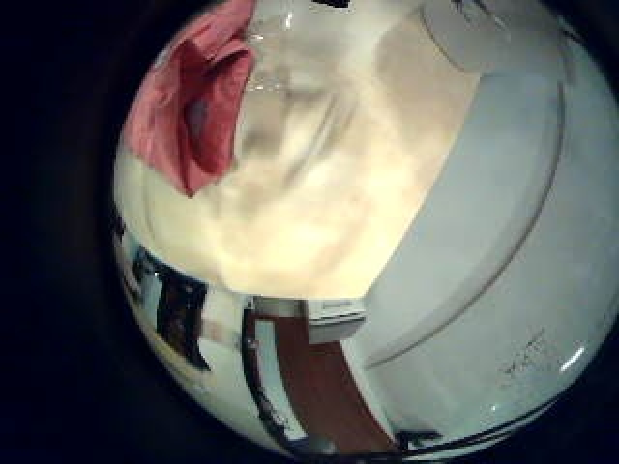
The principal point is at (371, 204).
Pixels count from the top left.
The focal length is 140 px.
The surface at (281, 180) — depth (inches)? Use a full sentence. The distance from the camera to the surface at (281, 180) is 6.2 inches.
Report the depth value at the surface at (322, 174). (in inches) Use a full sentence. From the lens, the surface at (322, 174) is about 6.9 inches away.
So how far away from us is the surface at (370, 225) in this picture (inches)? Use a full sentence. From where the picture was taken, the surface at (370, 225) is about 9.5 inches away.
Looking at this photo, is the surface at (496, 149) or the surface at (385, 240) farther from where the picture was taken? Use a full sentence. Between the surface at (496, 149) and the surface at (385, 240), the object deeper in the scene is the surface at (496, 149).
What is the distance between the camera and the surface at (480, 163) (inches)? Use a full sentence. The z-distance from the camera to the surface at (480, 163) is 21.0 inches.
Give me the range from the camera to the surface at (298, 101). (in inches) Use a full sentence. In camera coordinates, the surface at (298, 101) has a depth of 4.9 inches.
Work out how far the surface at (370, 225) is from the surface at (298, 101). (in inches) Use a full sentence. A string stretched from the surface at (370, 225) to the surface at (298, 101) would measure 8.0 inches.
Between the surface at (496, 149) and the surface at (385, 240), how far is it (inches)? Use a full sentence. The actual distance between the surface at (385, 240) and the surface at (496, 149) is close to 24.8 inches.
